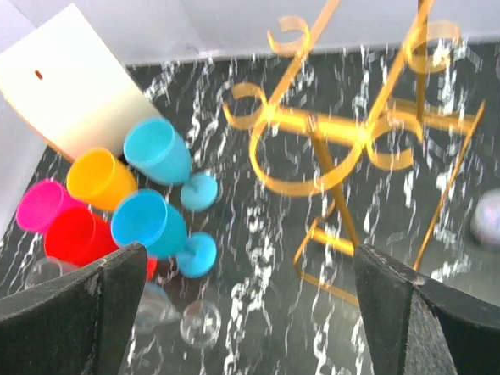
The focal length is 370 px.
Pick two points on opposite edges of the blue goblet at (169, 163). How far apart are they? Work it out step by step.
Real span ~ 18.7 cm
Edge pixels: (133, 127), (210, 204)
Span in pixels = sqrt((210 - 133)**2 + (204 - 127)**2) = 109 px
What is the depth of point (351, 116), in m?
0.649
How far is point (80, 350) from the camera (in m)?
0.095
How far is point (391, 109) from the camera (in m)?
0.618
